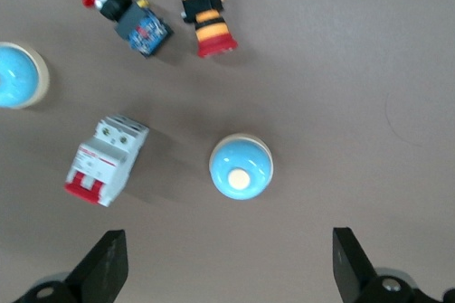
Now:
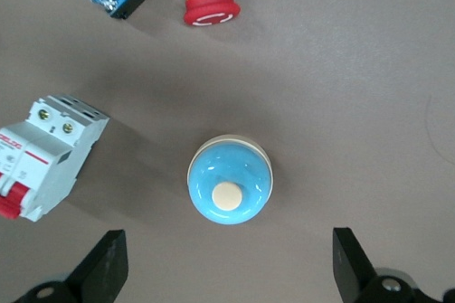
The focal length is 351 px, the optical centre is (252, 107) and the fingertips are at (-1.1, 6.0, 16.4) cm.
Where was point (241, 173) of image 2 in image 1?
[247, 162]
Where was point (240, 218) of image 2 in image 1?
[250, 194]
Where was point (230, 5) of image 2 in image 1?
[229, 42]
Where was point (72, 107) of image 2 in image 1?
[123, 123]
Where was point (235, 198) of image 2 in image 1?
[245, 180]
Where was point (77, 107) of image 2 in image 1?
[126, 123]
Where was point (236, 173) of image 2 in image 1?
[244, 162]
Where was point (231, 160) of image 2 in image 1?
[240, 153]
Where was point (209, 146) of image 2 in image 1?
[223, 143]
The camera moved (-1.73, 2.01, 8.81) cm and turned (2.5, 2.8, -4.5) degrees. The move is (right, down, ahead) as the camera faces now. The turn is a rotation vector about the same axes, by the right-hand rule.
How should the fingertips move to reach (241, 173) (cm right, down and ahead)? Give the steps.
Match in image 1: (247, 162)
Lens distortion: small
With the camera's turn undone = (247, 162) rotated by (-2.5, -2.8, 4.5) degrees = (225, 177)
Parallax in x = 225 − 241 = -16 px
Pixels from centre = 225 − 252 = -27 px
Depth = (focal length × move right − pixels from centre × move ahead) / parallax = (351 × (-1.73) − (-27) × 8.81) / (-16) = (-607.23 − (-237.87)) / (-16) = -369.36 / (-16) = 23.1 cm
Right of the camera = (x − centre x) × depth / focal length = (241 − 252) × 23.1 / 351 = -0.7 cm
Down from the camera = (y − centre y) × depth / focal length = (173 − 107) × 23.1 / 351 = 4.3 cm
From the fingertips = (right, down, depth) − fingertips = (-0.7, 4.3, 23.1) − (-1.1, 6.0, 16.4) = (0.4, -1.7, 6.7) cm
Would closing now pinch that exact spot? no
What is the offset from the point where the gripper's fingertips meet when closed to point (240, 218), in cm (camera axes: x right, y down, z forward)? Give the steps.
Match in image 1: (250, 194)
Lens distortion: small
With the camera's turn undone = (250, 194) rotated by (-2.5, -2.8, 4.5) degrees = (225, 210)
Parallax in x = 225 − 240 = -15 px
Pixels from centre = 225 − 252 = -27 px
Depth = (focal length × move right − pixels from centre × move ahead) / parallax = (351 × (-1.73) − (-27) × 8.81) / (-15) = (-607.23 − (-237.87)) / (-15) = -369.36 / (-15) = 24.6 cm
Right of the camera = (x − centre x) × depth / focal length = (240 − 252) × 24.6 / 351 = -0.8 cm
Down from the camera = (y − centre y) × depth / focal length = (218 − 107) × 24.6 / 351 = 7.8 cm
From the fingertips = (right, down, depth) − fingertips = (-0.8, 7.8, 24.6) − (-1.1, 6.0, 16.4) = (0.3, 1.8, 8.2) cm
Would closing now pinch that exact spot? no
